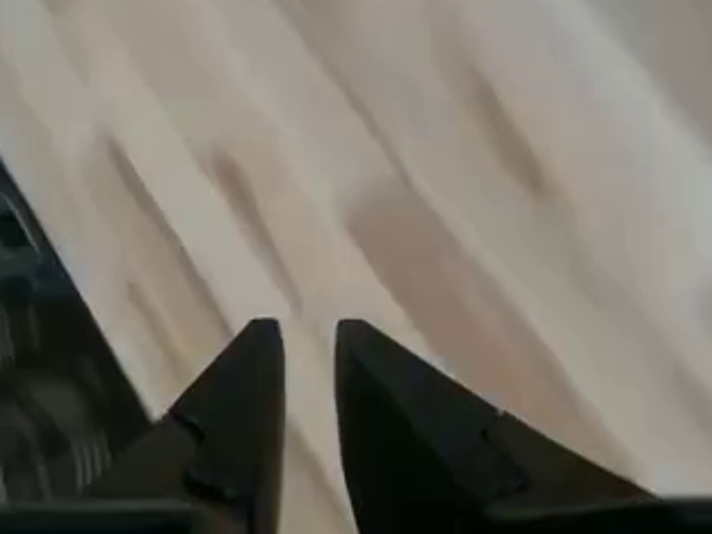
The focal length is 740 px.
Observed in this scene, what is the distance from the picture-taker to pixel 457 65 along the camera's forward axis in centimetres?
29.2

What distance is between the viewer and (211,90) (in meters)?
0.35

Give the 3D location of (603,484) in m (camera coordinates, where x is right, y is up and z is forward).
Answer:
(0.021, -0.018, 0.068)

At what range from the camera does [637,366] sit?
0.29 metres

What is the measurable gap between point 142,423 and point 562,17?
323 mm

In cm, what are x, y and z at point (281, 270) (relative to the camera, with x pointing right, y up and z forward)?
(-3.7, -0.1, 36.0)

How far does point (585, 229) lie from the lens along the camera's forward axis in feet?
0.94

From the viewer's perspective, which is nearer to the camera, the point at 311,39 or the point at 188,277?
the point at 311,39

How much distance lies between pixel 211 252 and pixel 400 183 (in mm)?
116

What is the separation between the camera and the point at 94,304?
1.434 feet

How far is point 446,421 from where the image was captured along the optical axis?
3.03 inches

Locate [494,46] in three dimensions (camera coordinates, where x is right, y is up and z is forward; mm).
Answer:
(51, 83, 284)

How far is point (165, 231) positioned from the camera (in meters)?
0.39

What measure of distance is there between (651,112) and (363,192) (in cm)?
11.6

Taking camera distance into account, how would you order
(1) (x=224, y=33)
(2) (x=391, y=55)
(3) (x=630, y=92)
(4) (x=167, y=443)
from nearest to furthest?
(4) (x=167, y=443)
(3) (x=630, y=92)
(2) (x=391, y=55)
(1) (x=224, y=33)

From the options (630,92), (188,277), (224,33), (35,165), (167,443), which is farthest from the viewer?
(35,165)

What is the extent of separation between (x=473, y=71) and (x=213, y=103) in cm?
13.1

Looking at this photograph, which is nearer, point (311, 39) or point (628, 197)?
point (628, 197)

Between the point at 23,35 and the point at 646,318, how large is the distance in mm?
360

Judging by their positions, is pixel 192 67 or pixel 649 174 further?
pixel 192 67

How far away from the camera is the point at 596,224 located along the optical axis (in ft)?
0.93

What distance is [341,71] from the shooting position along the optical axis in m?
0.32

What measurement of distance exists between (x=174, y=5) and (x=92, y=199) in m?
0.13
